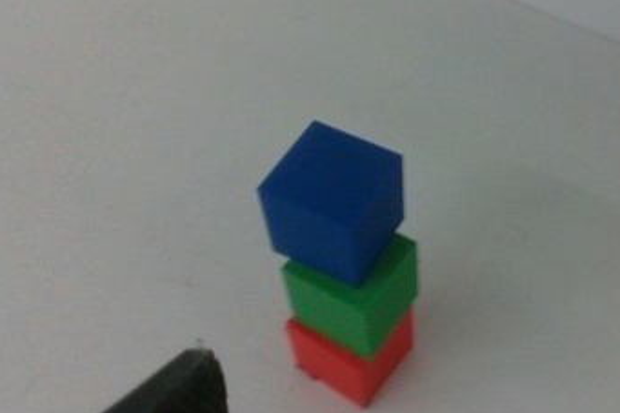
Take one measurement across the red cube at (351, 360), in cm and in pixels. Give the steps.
Physical size: about 6.2 cm
Opposite edges: (298, 365), (406, 355)
Apparent size = sqrt((406 - 298)^2 + (365 - 355)^2) = 108 px
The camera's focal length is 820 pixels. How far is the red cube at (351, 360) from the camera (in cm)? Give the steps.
Depth = focal length * physical size / apparent size = 820 * 6.2 / 108 = 47.1 cm
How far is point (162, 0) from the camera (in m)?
0.69
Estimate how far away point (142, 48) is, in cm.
64.6
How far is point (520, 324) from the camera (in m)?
0.50
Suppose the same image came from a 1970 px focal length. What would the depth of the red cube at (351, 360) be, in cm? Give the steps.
Depth = focal length * physical size / apparent size = 1970 * 6.2 / 108 = 113.1 cm
